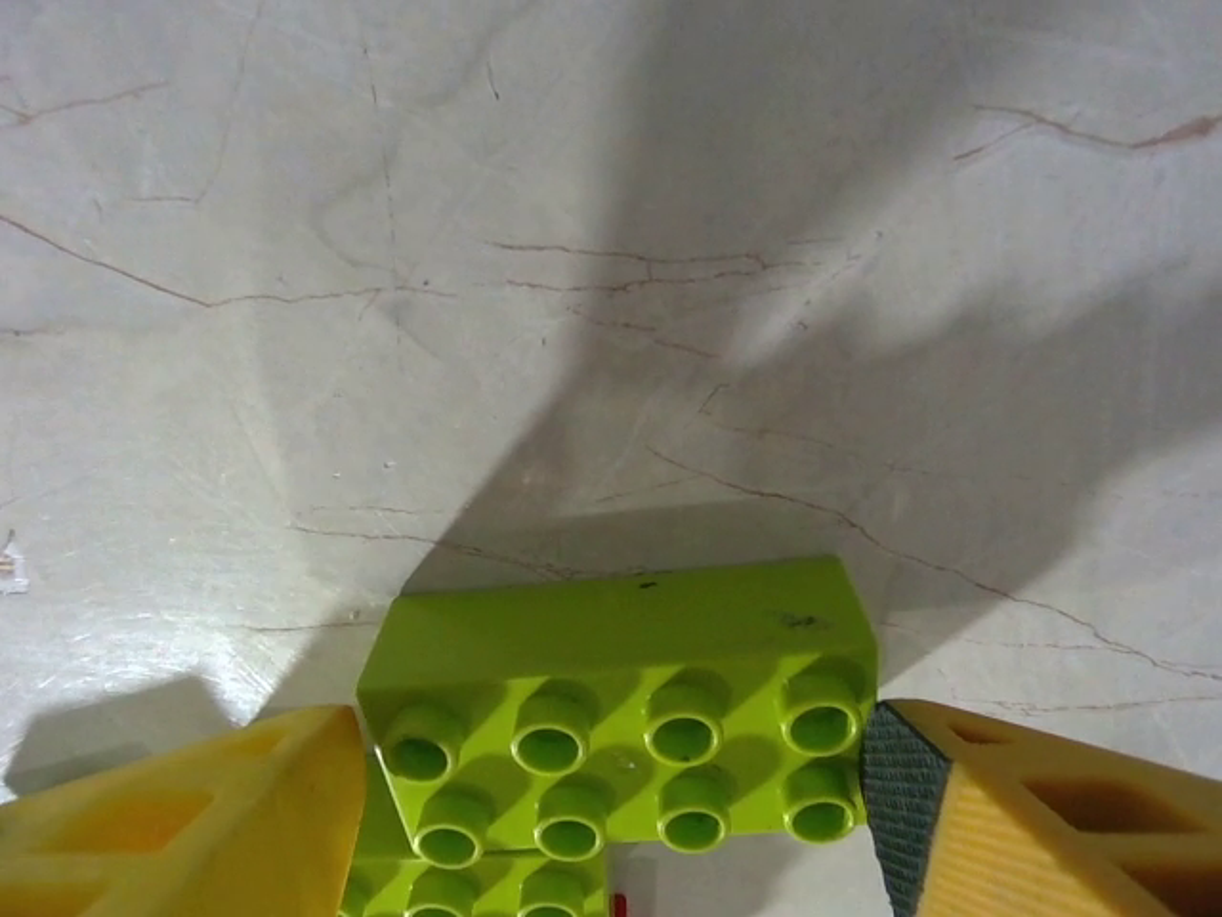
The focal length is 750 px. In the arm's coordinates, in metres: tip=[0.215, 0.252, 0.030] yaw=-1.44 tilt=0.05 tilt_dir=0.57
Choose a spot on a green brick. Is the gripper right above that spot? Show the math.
Green brick: at (631, 698)
Spot straight below the gripper: (614, 739)
Offset right in the picture ≈ 0.002 m
Offset up in the picture ≈ 0.006 m
Picture right, in the arm's axes = (cos(yaw), sin(yaw)) = (cos(-1.44), sin(-1.44)) = (0.130, -0.991)
Picture up, in the arm's axes = (-sin(yaw), cos(yaw)) = (0.991, 0.130)
Move = offset right * picture right + offset up * picture up = 0.002 * (0.130, -0.991) + 0.006 * (0.991, 0.130) = (0.006, -0.001) m
New position = tip + move = (0.215, 0.252) + (0.006, -0.001) = (0.221, 0.251) m
Distance to move = sqrt(0.006^2 + (-0.001)^2) = 0.006 m
Lined up (within 0.02 m)? 0.006 < 0.02, so yes
